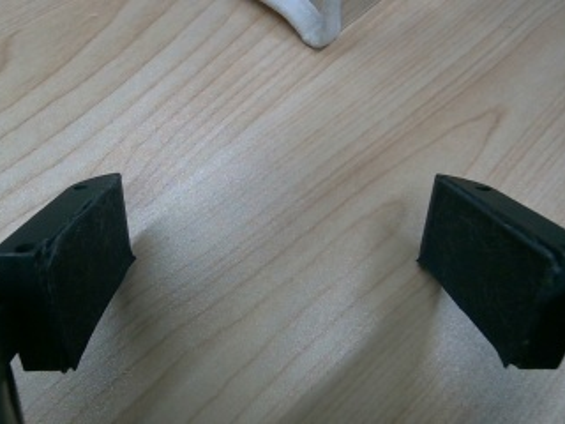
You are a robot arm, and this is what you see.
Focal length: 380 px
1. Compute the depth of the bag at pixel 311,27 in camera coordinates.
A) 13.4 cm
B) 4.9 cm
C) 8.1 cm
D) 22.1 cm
A
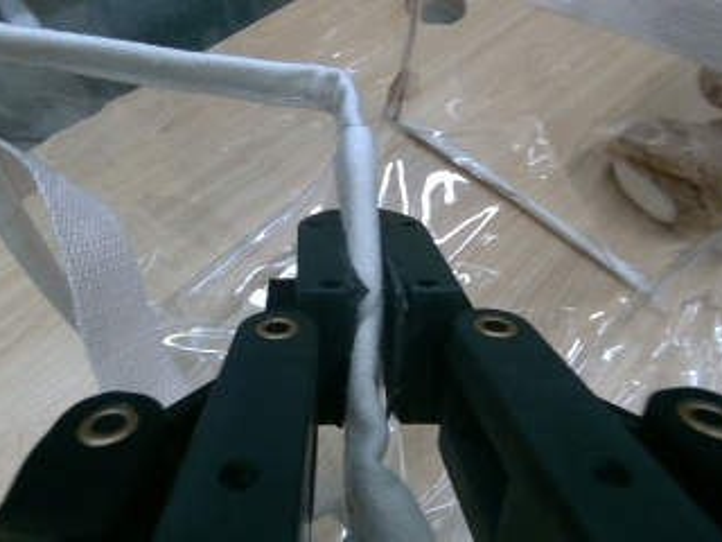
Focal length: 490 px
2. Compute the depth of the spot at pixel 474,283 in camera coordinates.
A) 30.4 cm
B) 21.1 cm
A
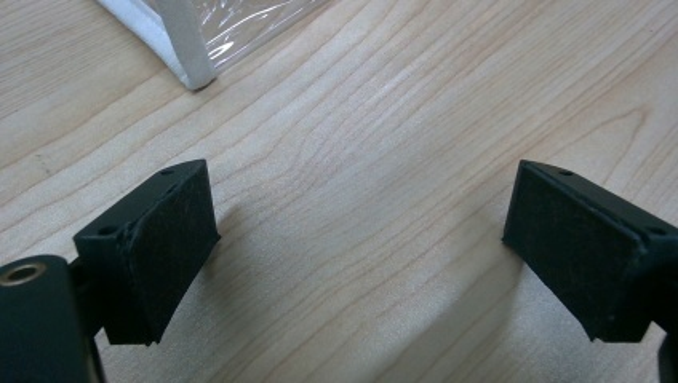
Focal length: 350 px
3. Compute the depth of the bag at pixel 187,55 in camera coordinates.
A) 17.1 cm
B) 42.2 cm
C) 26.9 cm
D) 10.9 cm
D
